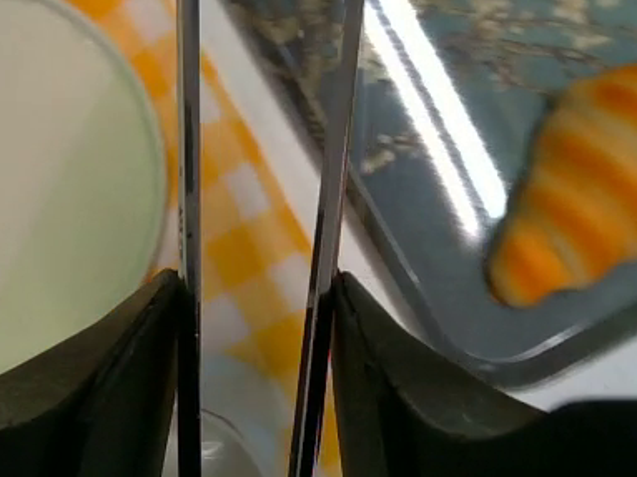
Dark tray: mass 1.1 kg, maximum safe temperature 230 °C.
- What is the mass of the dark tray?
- 1.1 kg
- Need depth of the croissant at (x=617, y=178) from the camera. In centimetres, please. Round it.
- Depth: 28 centimeters.
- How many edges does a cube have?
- A cube has 12 edges.
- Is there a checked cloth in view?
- Yes
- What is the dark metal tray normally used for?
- Baking or holding food
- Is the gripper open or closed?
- Open
